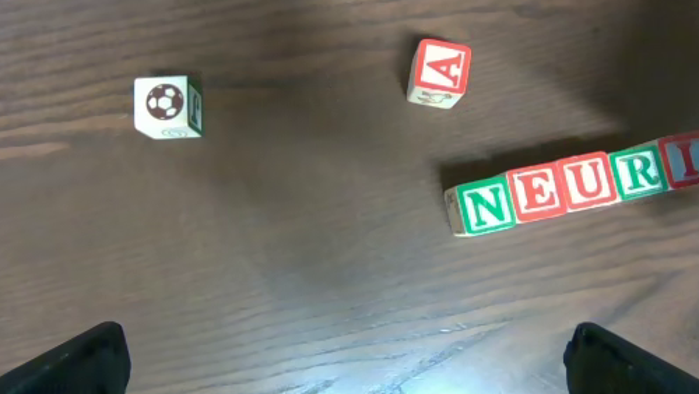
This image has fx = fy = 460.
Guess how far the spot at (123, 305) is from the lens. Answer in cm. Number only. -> 27.3
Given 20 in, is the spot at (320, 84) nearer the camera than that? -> yes
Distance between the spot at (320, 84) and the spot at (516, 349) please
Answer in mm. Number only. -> 204
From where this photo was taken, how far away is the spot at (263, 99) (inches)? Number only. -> 11.3
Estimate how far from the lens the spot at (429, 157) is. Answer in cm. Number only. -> 28.7
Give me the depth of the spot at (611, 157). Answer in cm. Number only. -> 26.1
